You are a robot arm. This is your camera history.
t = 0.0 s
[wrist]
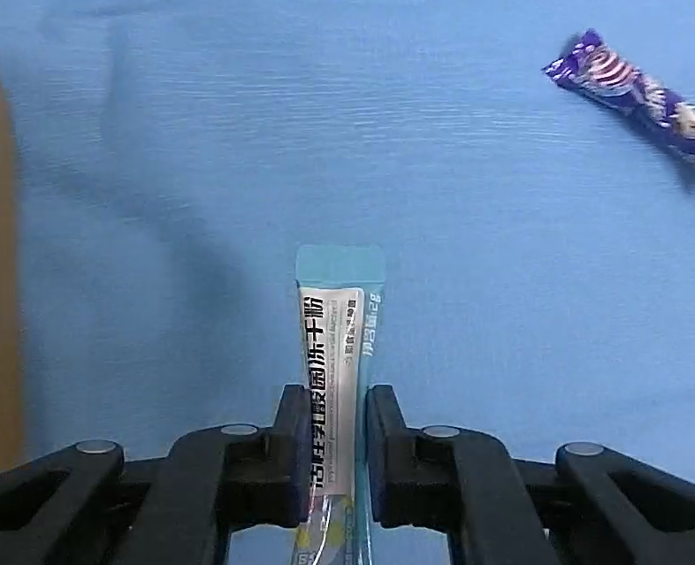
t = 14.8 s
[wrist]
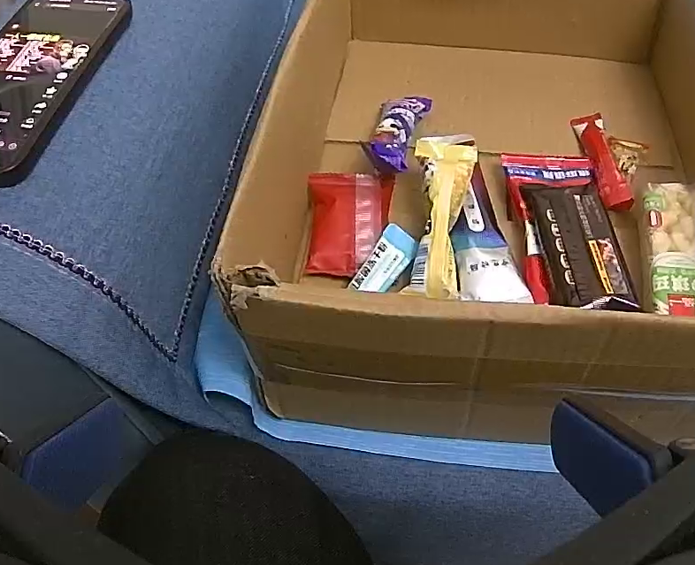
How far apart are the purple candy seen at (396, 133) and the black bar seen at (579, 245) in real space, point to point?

Just about 13.8cm.

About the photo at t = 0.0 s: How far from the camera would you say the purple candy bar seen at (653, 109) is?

That's 28.7cm.

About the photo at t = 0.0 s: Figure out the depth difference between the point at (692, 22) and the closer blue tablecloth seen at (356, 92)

That's about 4.5cm.

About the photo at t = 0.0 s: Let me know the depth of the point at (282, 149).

Maybe 27.5cm.

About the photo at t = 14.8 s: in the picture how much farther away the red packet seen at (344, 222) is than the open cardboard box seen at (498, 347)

12.3cm.

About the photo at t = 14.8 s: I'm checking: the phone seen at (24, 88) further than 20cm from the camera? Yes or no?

yes

